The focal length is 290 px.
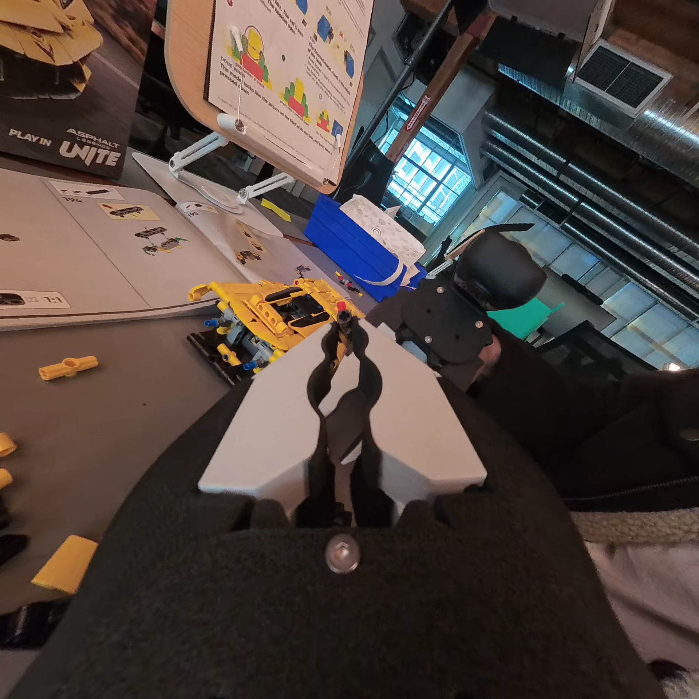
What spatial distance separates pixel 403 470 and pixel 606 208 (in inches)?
245.97

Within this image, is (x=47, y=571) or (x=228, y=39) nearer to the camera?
(x=47, y=571)

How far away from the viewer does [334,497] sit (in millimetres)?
214

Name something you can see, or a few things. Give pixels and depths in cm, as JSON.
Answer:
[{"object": "blue box", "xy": [348, 245], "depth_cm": 67.7}, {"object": "yellow cross-shaped connector", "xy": [68, 366], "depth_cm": 16.8}, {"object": "open instruction booklet", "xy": [94, 257], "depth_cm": 23.9}, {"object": "yellow lego car", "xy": [272, 321], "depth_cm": 23.3}, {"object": "printed sheet", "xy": [280, 75], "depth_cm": 40.2}, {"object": "grey tabletop", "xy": [125, 408], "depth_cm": 17.3}]

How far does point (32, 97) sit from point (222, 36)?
0.20 meters

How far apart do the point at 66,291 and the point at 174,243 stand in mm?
128

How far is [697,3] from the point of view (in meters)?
2.34

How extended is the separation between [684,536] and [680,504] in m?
0.03

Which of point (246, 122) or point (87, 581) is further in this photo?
point (246, 122)

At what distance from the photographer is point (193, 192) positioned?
48.3 centimetres

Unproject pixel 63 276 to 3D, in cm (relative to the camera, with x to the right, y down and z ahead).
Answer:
(-20.3, -5.2, 20.8)

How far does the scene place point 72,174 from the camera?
31.6 cm

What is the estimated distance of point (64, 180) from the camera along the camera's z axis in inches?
11.30

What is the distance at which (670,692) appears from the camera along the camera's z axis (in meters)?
0.19

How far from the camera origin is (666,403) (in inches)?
11.94

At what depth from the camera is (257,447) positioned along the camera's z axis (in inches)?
2.84

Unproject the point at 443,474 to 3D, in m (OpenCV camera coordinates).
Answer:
(0.021, 0.028, 0.066)

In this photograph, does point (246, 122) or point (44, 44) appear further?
point (246, 122)
